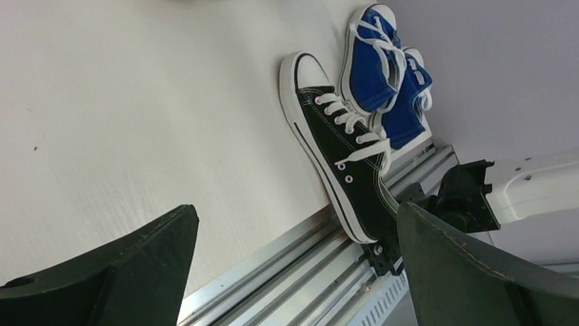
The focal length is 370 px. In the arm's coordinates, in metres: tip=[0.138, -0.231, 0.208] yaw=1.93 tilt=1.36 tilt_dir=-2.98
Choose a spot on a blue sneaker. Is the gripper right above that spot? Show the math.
Blue sneaker: at (374, 62)
Spot straight below the gripper: (121, 266)
Error right in the image ~ 0.272 m
Error up in the image ~ 0.305 m
Image right, in the arm's axes = (cos(yaw), sin(yaw)) = (cos(1.93), sin(1.93)) = (-0.352, 0.936)
Image up, in the arm's axes = (-sin(yaw), cos(yaw)) = (-0.936, -0.352)
Move = error right * image right + error up * image up = 0.272 * (-0.352, 0.936) + 0.305 * (-0.936, -0.352) = (-0.381, 0.147) m
Goal = tip + move = (0.138, -0.231) + (-0.381, 0.147) = (-0.243, -0.084) m
Distance to move = sqrt((-0.381)**2 + 0.147**2) = 0.408 m
Lined up (within 0.02 m)? 0.408 >= 0.02, so no
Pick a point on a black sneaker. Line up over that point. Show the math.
Black sneaker: at (349, 154)
Spot straight below the gripper: (121, 266)
Error right in the image ~ 0.212 m
Error up in the image ~ 0.144 m
Image right, in the arm's axes = (cos(yaw), sin(yaw)) = (cos(1.93), sin(1.93)) = (-0.352, 0.936)
Image up, in the arm's axes = (-sin(yaw), cos(yaw)) = (-0.936, -0.352)
Move = error right * image right + error up * image up = 0.212 * (-0.352, 0.936) + 0.144 * (-0.936, -0.352) = (-0.209, 0.148) m
Goal = tip + move = (0.138, -0.231) + (-0.209, 0.148) = (-0.071, -0.083) m
Distance to move = sqrt((-0.209)**2 + 0.148**2) = 0.256 m
Lined up to begin with (within 0.02 m)? 0.256 >= 0.02, so no
